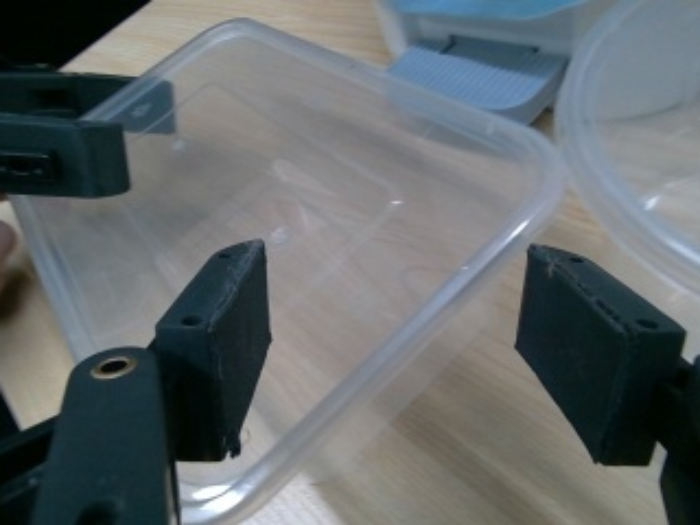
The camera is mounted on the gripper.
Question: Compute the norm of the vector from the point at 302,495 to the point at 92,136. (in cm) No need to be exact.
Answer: My estimate is 12 centimetres.

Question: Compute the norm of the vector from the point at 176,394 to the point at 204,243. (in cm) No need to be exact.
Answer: My estimate is 16 centimetres.

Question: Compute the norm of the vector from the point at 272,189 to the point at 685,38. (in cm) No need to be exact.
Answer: My estimate is 17 centimetres.

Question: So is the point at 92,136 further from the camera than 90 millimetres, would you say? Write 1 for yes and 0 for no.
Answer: 1

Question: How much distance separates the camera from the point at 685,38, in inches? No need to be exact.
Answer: Approximately 6 inches.

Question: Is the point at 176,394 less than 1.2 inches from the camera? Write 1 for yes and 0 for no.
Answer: 0

